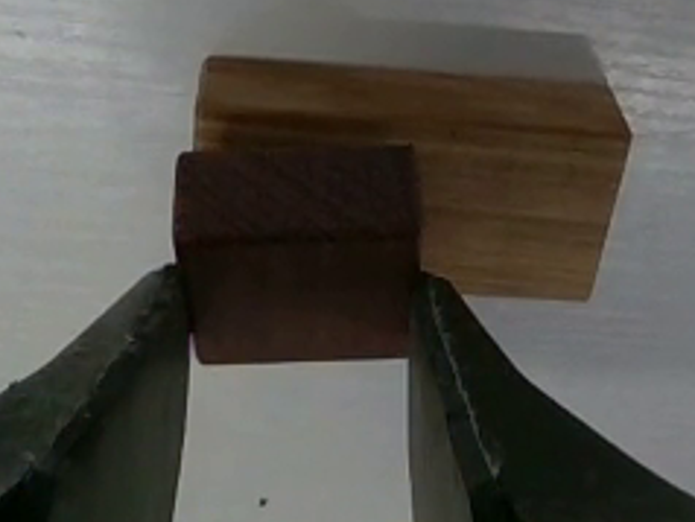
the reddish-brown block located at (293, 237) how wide 2.8 cm.
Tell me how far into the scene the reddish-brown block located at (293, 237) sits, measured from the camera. 13.2 cm.
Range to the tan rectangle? 15.7 cm.
